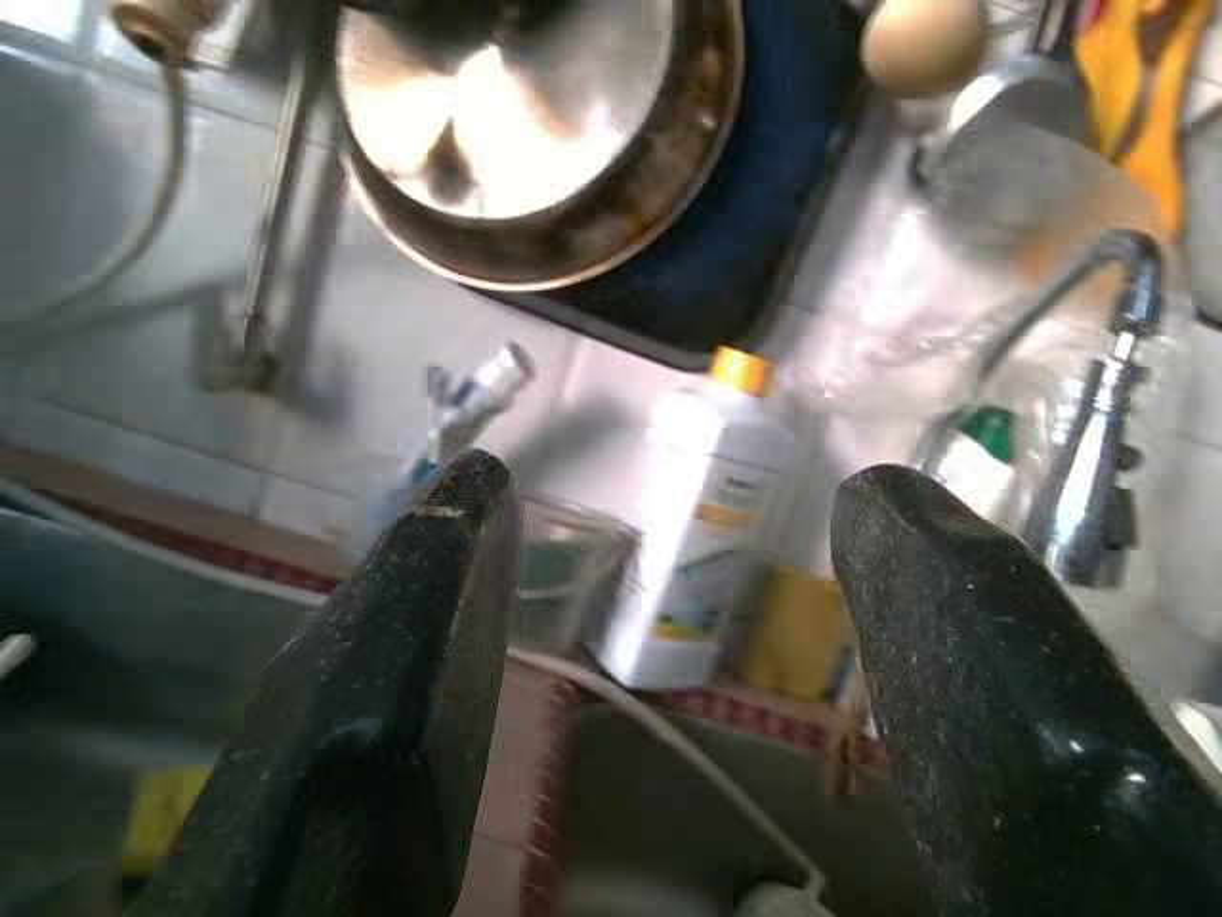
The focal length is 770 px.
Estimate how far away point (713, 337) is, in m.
0.534
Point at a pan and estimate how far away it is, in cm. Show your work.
Location: (537, 115)
Opposite edges: (350, 147), (722, 147)
Size in pixels = 722 − 350 = 372 px
Physical size ≈ 24.0 cm
Distance = focal length × physical size / size in pixels = 770 × 24.0 / 372 = 49.7 cm
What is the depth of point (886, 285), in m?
0.571
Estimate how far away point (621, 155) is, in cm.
45.8
